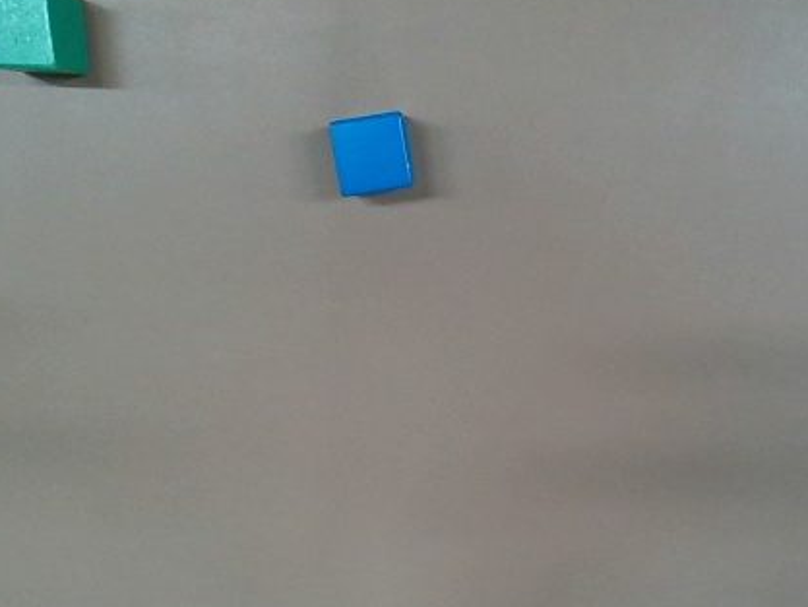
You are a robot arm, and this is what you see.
Placing cropped thumbnails of the blue cube at pixel x=369, y=144 and the block at pixel x=28, y=26 side by side in their original left-to-right order, which would be at the left end, the blue cube at pixel x=369, y=144 or the block at pixel x=28, y=26? the block
Suppose a half-photo thumbnail must exclude the block at pixel x=28, y=26. Which half, left or right, should it show? right
